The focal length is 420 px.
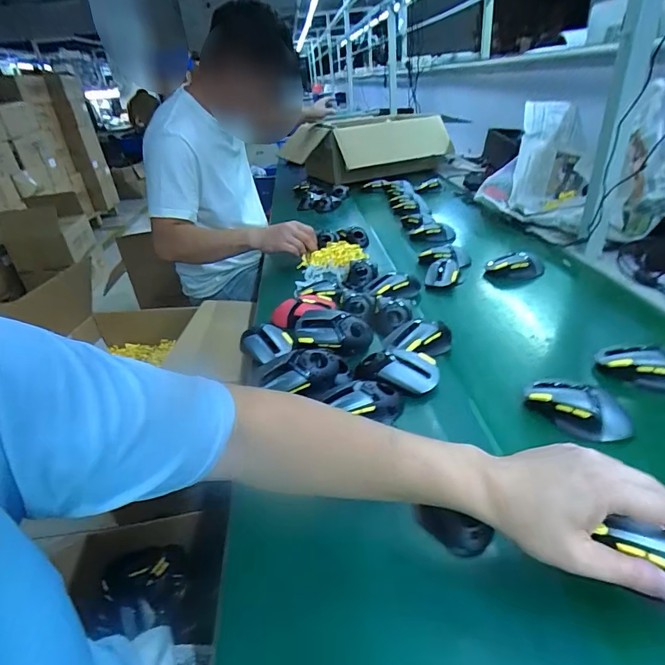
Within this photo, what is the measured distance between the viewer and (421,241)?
1.09m

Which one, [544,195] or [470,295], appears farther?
[544,195]

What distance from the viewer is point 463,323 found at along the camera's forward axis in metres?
0.72

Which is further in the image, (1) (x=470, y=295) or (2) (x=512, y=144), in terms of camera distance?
(2) (x=512, y=144)

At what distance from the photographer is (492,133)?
1.28 m

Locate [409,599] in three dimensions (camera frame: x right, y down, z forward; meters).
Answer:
(0.067, 0.233, 0.367)

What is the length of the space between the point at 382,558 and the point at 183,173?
1.12m

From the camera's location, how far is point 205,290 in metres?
1.29

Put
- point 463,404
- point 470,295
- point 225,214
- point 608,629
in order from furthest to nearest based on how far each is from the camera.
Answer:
point 225,214
point 470,295
point 463,404
point 608,629

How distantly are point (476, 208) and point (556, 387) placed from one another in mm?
925

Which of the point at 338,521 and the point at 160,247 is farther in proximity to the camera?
the point at 160,247

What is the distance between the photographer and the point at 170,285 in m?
2.06

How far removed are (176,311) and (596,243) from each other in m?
1.03

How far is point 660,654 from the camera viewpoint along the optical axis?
305mm

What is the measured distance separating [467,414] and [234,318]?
27.68 inches

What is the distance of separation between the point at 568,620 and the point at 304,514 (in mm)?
234

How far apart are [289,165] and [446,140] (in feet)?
2.35

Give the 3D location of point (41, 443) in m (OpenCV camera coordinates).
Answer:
(-0.163, 0.062, 0.234)

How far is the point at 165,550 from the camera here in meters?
1.06

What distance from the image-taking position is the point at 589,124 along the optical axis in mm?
1116

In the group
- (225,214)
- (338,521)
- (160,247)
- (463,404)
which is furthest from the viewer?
(225,214)

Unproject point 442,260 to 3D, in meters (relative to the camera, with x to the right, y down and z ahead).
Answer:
(0.229, -0.149, 0.874)

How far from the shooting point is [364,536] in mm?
406
